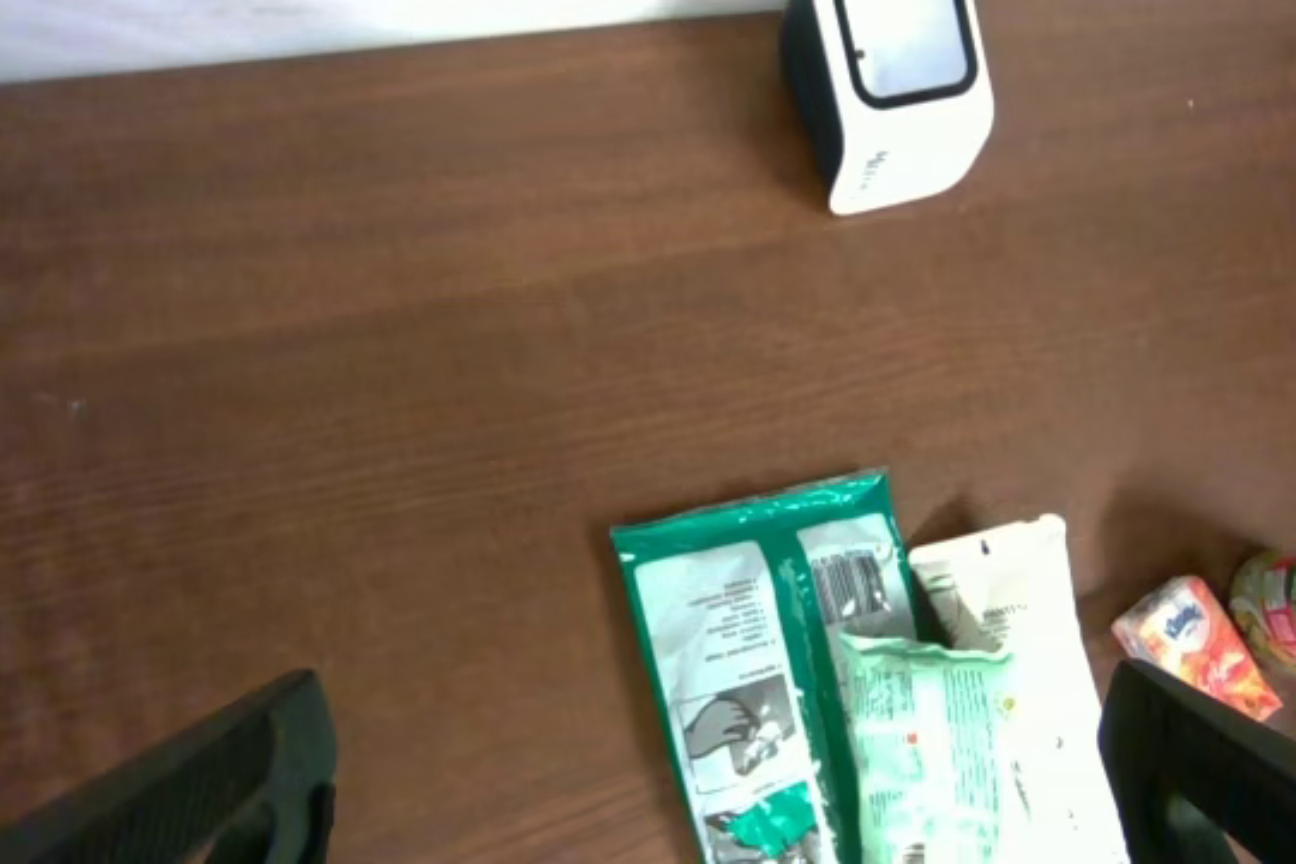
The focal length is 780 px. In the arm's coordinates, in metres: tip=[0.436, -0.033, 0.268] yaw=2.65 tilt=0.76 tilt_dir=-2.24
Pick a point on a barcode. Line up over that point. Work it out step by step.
Barcode: at (850, 589)
Spot straight below the gripper: (617, 675)
Gap right in the picture ≈ 0.109 m
Gap up in the picture ≈ 0.042 m
Picture right, in the arm's axes = (cos(yaw), sin(yaw)) = (cos(2.65), sin(2.65)) = (-0.882, 0.472)
Picture up, in the arm's axes = (-sin(yaw), cos(yaw)) = (-0.472, -0.882)
Move = gap right × picture right + gap up × picture up = 0.109 × (-0.882, 0.472) + 0.042 × (-0.472, -0.882) = (-0.116, 0.014) m
Target = tip + move = (0.436, -0.033) + (-0.116, 0.014) = (0.320, -0.019) m
Distance to move = √((-0.116)² + 0.014²) = 0.117 m
Lined up to begin with (within 0.02 m)? 0.117 ≥ 0.02, so no
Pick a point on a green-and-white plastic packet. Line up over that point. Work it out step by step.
Green-and-white plastic packet: at (994, 574)
Spot straight below the gripper: (617, 675)
Gap right in the picture ≈ 0.178 m
Gap up in the picture ≈ 0.049 m
Picture right, in the arm's axes = (cos(yaw), sin(yaw)) = (cos(2.65), sin(2.65)) = (-0.882, 0.472)
Picture up, in the arm's axes = (-sin(yaw), cos(yaw)) = (-0.472, -0.882)
Move = gap right × picture right + gap up × picture up = 0.178 × (-0.882, 0.472) + 0.049 × (-0.472, -0.882) = (-0.180, 0.041) m
Target = tip + move = (0.436, -0.033) + (-0.180, 0.041) = (0.256, 0.008) m
Distance to move = √((-0.180)² + 0.041²) = 0.185 m
Lined up to begin with (within 0.02 m)? 0.185 ≥ 0.02, so no
